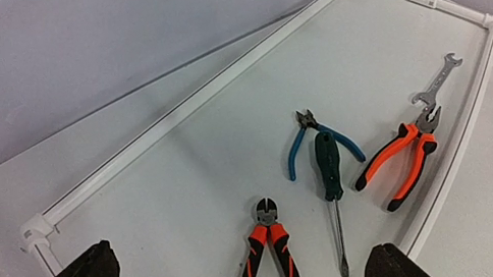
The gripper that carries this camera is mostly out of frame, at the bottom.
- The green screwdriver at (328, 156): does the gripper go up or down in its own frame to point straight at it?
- down
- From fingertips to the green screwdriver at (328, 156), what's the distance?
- 358 millimeters
